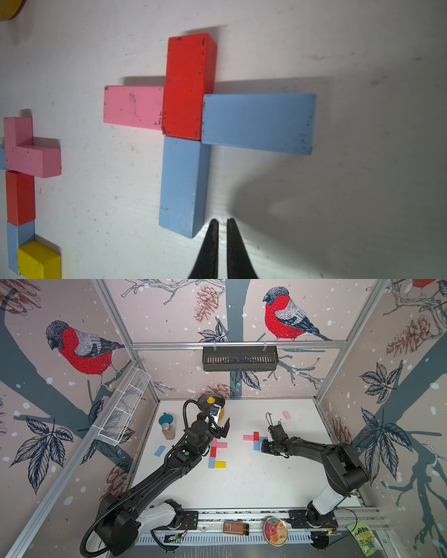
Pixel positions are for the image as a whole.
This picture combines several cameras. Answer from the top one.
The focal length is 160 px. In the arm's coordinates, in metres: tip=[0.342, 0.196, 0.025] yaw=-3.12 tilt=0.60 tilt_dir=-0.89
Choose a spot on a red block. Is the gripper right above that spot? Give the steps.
Red block: pixel (186, 84)
Where the gripper would land: (230, 217)
Offset right in the image ~ -0.023 m
Offset up in the image ~ 0.082 m
Image right, in the arm's axes = (cos(yaw), sin(yaw)) = (cos(-3.12), sin(-3.12)) = (-1.000, -0.022)
Image up, in the arm's axes = (-sin(yaw), cos(yaw)) = (0.022, -1.000)
Move = offset right * image right + offset up * image up = -0.023 * (-1.000, -0.022) + 0.082 * (0.022, -1.000) = (0.025, -0.081) m
New position = tip + move = (0.342, 0.196) + (0.025, -0.081) = (0.367, 0.115) m
Distance to move = sqrt(0.025**2 + (-0.081)**2) = 0.085 m
Lined up (within 0.02 m)? 0.085 >= 0.02, so no
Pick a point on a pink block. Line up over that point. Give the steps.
Pink block: pixel (132, 107)
Where the gripper would land: (230, 217)
Offset right in the image ~ -0.069 m
Offset up in the image ~ 0.072 m
Image right, in the arm's axes = (cos(yaw), sin(yaw)) = (cos(-3.12), sin(-3.12)) = (-1.000, -0.022)
Image up, in the arm's axes = (-sin(yaw), cos(yaw)) = (0.022, -1.000)
Move = offset right * image right + offset up * image up = -0.069 * (-1.000, -0.022) + 0.072 * (0.022, -1.000) = (0.071, -0.070) m
New position = tip + move = (0.342, 0.196) + (0.071, -0.070) = (0.413, 0.126) m
Distance to move = sqrt(0.071**2 + (-0.070)**2) = 0.100 m
Lined up before moving (within 0.02 m)? 0.100 >= 0.02, so no
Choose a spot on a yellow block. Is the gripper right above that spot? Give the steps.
Yellow block: pixel (38, 261)
Where the gripper would land: (230, 217)
Offset right in the image ~ -0.221 m
Offset up in the image ~ -0.079 m
Image right, in the arm's axes = (cos(yaw), sin(yaw)) = (cos(-3.12), sin(-3.12)) = (-1.000, -0.022)
Image up, in the arm's axes = (-sin(yaw), cos(yaw)) = (0.022, -1.000)
Move = offset right * image right + offset up * image up = -0.221 * (-1.000, -0.022) + (-0.079) * (0.022, -1.000) = (0.219, 0.084) m
New position = tip + move = (0.342, 0.196) + (0.219, 0.084) = (0.561, 0.280) m
Distance to move = sqrt(0.219**2 + 0.084**2) = 0.235 m
Lined up (within 0.02 m)? 0.235 >= 0.02, so no
